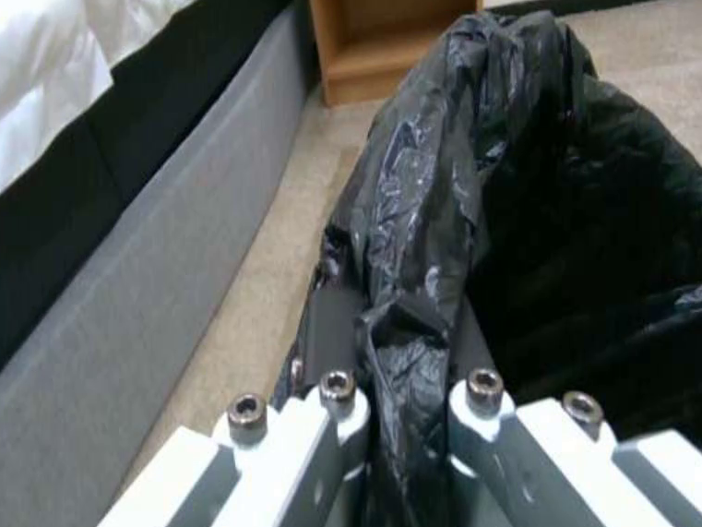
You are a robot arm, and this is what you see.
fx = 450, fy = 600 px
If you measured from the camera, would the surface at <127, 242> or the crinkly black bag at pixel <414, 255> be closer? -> The crinkly black bag at pixel <414, 255>, by the look of it.
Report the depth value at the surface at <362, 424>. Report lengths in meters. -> That's 0.089 meters.
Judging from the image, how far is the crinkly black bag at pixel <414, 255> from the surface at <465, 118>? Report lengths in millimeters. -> About 40 millimeters, straight-line.
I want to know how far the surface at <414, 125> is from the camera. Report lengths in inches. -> Around 4.8 inches.
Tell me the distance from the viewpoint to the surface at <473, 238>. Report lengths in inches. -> Roughly 4.4 inches from the viewpoint.
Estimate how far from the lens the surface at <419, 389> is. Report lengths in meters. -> Roughly 0.092 meters.
